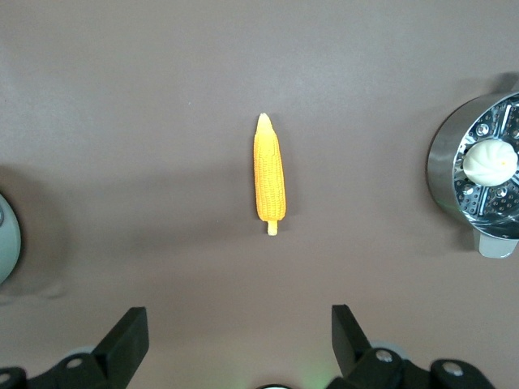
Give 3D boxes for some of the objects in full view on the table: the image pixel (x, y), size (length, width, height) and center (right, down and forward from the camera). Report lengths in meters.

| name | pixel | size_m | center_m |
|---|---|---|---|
| yellow toy corn | [270, 194] | [0.203, 0.048, 0.044] | [0.015, -0.031, 0.534] |

